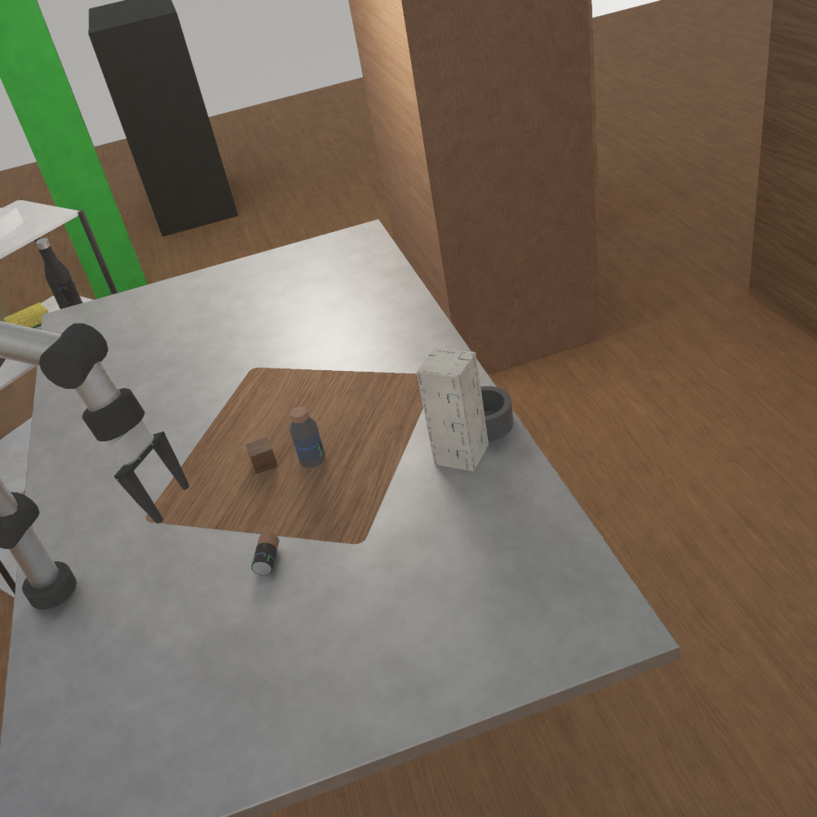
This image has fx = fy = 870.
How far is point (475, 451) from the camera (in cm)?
145.7
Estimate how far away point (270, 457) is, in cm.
154.5
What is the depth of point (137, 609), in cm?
134.1
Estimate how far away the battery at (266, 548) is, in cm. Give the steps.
True size ≈ 6.8 cm
Edges: (260, 574), (270, 532)
Size in the image = √((270 - 260)² + (574 - 532)²) = 43 px
Depth = focal length · true size / size in the image = 870 · 6.8 / 43 = 137.6 cm
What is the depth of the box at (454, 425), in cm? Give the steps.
True size ≈ 20.9 cm
Edges: (444, 348), (461, 468)
Size in the image = √((461 - 444)² + (468 - 348)²) = 121 px
Depth = focal length · true size / size in the image = 870 · 20.9 / 121 = 150.3 cm
